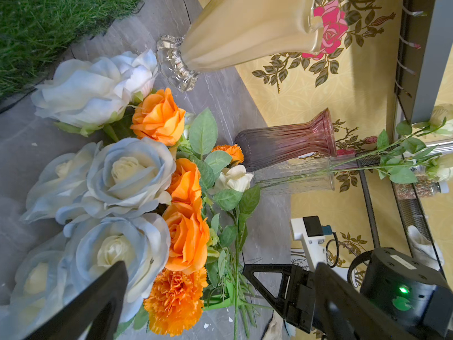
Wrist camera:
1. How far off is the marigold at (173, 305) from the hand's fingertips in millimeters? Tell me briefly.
Looks like 144 mm.
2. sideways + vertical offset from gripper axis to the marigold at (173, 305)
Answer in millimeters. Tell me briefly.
It's 46 mm to the left and 126 mm down.
